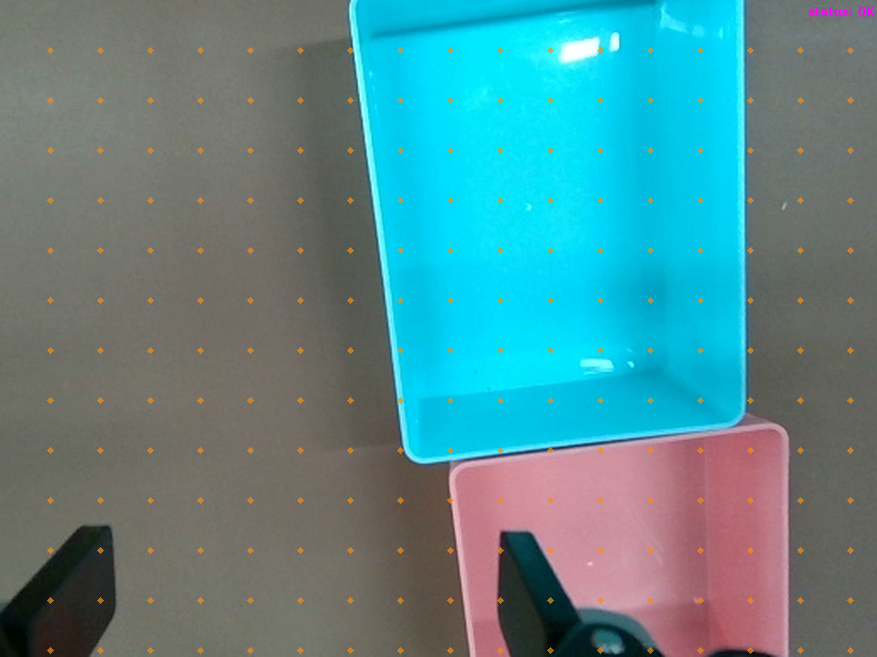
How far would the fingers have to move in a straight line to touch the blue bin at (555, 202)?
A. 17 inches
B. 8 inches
A
